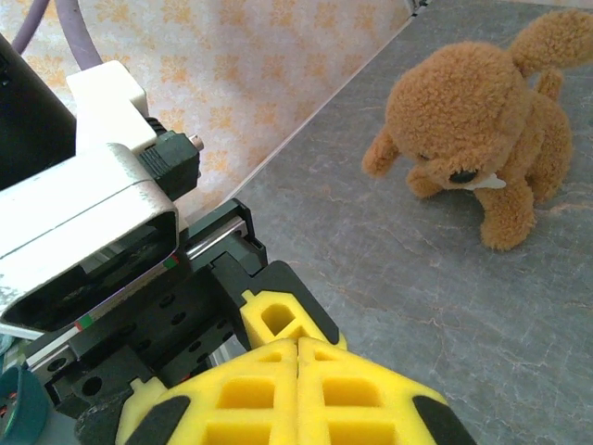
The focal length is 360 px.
The distance between the lens and the point at (360, 315) is 17.8 inches.
In this image, the depth of the point at (34, 84) is roughly 5.5 inches.
Measured from the camera, the farther of the point at (328, 366) and the point at (331, 230) is the point at (331, 230).
Of the point at (296, 375) and the point at (411, 146), the camera is closer to the point at (296, 375).
The Euclidean distance from the point at (331, 230) to the point at (296, 375) measures 18.8 inches.
The point at (556, 61) has a depth from the camera of 11.0 inches.
